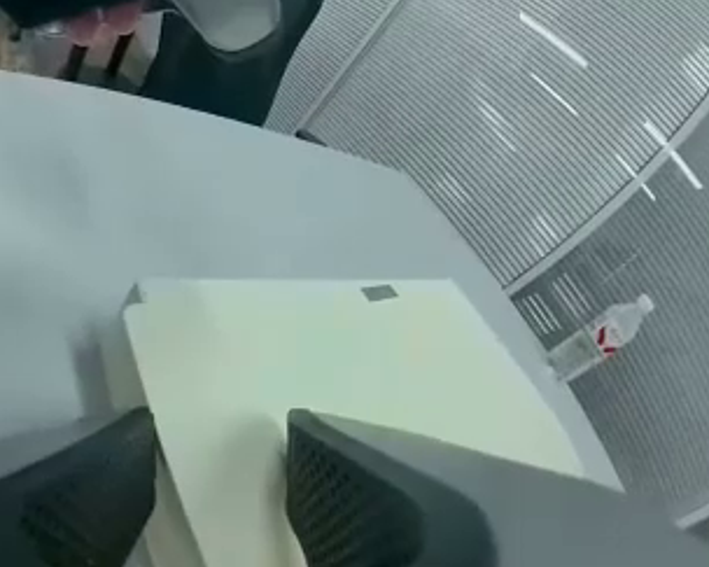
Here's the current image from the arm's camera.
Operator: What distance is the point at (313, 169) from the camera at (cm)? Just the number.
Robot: 46.0
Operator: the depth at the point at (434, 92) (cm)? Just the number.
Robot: 126.9
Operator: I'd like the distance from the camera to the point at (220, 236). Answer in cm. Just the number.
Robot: 24.4
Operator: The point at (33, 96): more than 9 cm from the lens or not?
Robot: Yes.
